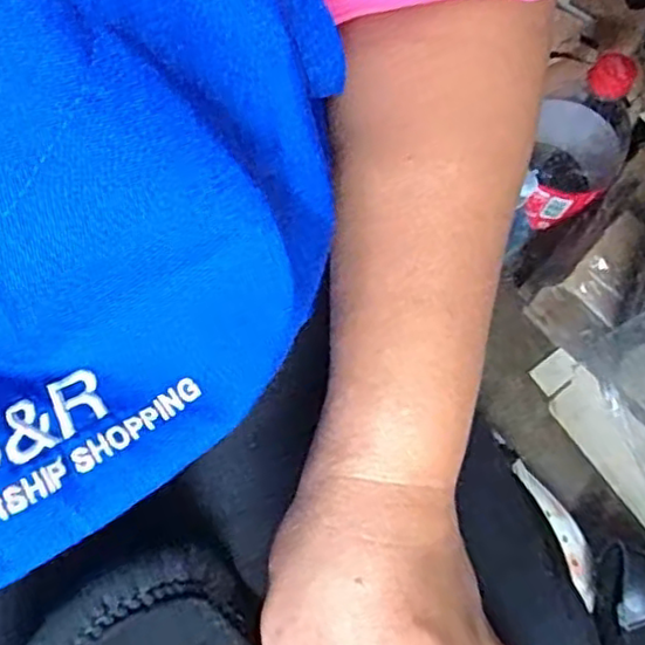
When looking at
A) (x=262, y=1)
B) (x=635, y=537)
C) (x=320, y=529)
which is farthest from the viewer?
(x=635, y=537)

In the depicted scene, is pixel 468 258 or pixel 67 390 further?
pixel 468 258

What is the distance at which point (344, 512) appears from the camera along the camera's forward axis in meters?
0.252

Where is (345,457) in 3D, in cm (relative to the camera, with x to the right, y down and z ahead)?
(0.7, 4.3, 25.7)

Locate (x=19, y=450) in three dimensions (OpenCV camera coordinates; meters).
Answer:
(-0.076, 0.031, 0.187)

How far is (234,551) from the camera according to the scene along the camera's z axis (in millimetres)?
323

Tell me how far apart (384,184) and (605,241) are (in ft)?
1.250

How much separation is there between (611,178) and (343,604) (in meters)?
0.490

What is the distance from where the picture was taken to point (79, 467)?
0.622 feet

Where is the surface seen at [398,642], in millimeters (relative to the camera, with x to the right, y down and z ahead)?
(22, 94, 241)

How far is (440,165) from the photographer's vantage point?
26.0cm

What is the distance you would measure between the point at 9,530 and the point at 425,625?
5.20 inches

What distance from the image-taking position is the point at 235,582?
1.049 ft

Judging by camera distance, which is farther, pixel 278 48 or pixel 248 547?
pixel 248 547

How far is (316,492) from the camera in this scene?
0.853 ft

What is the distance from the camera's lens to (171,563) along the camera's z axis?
0.280m

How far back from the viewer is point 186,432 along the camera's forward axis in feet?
0.658

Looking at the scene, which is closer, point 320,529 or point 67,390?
point 67,390

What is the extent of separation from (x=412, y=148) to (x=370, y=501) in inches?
4.76

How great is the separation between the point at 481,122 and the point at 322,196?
7.1 centimetres

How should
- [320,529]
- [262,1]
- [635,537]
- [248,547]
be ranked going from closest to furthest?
1. [262,1]
2. [320,529]
3. [248,547]
4. [635,537]

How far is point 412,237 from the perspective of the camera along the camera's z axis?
0.261 meters

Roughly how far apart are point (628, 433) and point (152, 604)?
578mm
